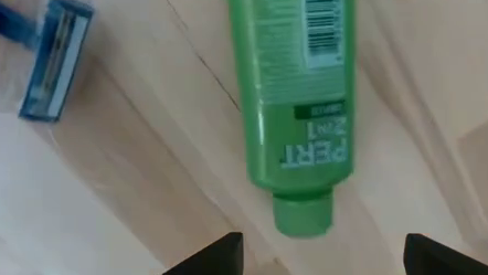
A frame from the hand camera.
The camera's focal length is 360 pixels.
**Question:** Which side of the blue razor near (51, 36) needs a block so the green bottle near (292, 19) can't slide sideways into it, left or right, from the camera's view?
**Answer:** right

**Question:** If the image is given a quarter turn counterclockwise, would the green bottle near (292, 19) end up below or above the blue razor near (51, 36)?
**Answer:** above

